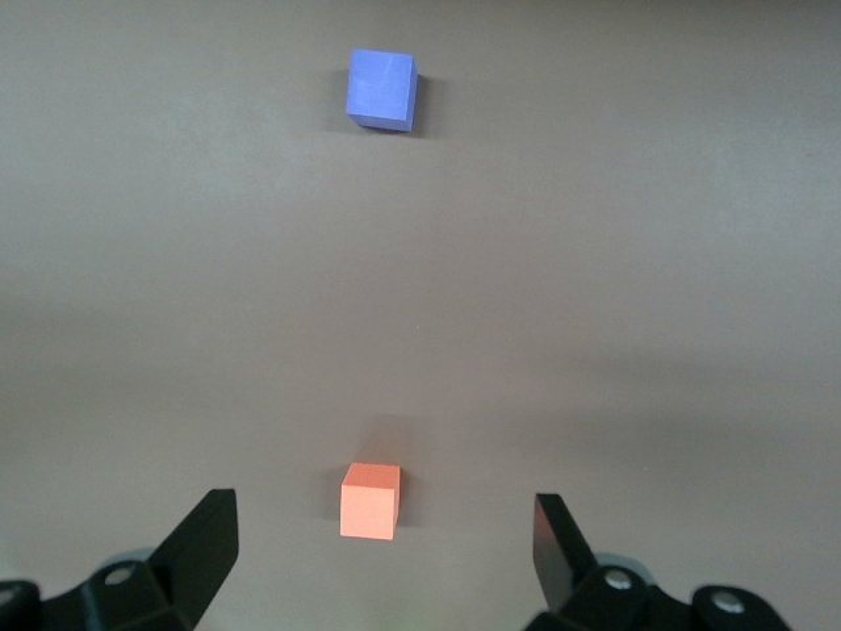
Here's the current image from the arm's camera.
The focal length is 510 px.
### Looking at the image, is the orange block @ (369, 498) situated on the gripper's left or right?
Left.

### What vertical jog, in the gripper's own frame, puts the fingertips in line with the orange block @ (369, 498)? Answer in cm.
19.1cm down.

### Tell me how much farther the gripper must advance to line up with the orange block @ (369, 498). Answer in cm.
39.0cm.

